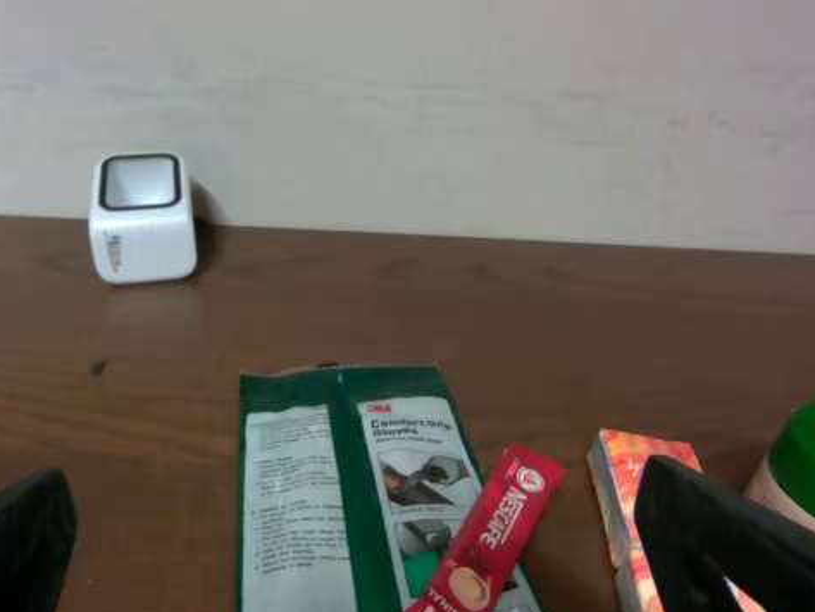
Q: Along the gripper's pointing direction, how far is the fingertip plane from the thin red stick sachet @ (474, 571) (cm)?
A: 10.4 cm forward.
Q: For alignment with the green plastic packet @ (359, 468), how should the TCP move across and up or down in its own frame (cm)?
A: You'd move 0.7 cm right and 13.5 cm down.
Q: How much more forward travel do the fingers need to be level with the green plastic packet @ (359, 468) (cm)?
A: About 16.9 cm, forward only.
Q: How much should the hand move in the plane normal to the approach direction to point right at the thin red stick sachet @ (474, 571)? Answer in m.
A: It's 0.057 m right and 0.136 m down.
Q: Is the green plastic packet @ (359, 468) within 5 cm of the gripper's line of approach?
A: no
